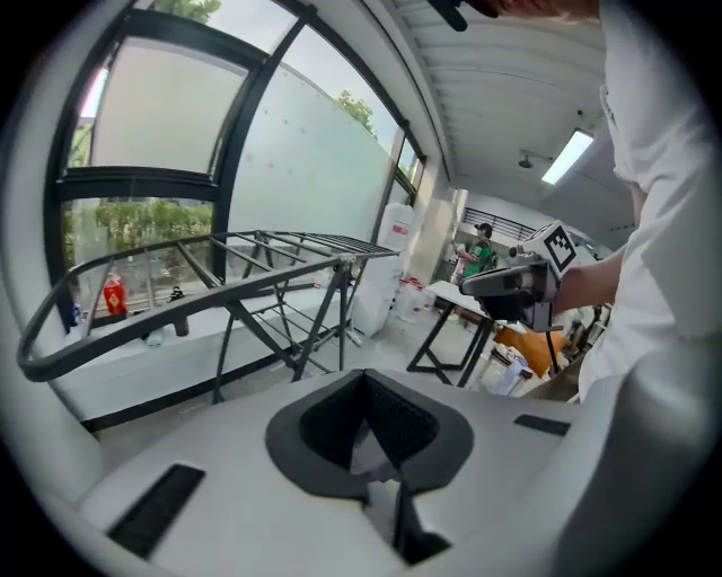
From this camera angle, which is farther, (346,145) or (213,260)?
(346,145)

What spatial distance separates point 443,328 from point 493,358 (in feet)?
4.022

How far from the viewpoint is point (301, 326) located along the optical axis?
120.1cm

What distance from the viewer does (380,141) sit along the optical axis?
1.532 metres

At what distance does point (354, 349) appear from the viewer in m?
1.466

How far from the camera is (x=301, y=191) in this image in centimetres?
114.4

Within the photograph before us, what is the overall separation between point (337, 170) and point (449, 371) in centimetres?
212.4

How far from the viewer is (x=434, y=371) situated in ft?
4.507

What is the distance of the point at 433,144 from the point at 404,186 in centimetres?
78.1

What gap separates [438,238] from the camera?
2.511 metres

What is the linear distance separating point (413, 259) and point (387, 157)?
1.628 meters

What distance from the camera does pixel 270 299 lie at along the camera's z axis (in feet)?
3.790

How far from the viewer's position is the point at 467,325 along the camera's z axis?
2.645 m

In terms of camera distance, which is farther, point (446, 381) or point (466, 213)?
point (466, 213)

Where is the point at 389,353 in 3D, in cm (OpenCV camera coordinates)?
(26.9, 62.7, 153.0)

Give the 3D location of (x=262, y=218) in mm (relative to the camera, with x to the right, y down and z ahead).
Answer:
(-662, -463, 1000)

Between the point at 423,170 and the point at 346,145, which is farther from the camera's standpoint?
the point at 423,170
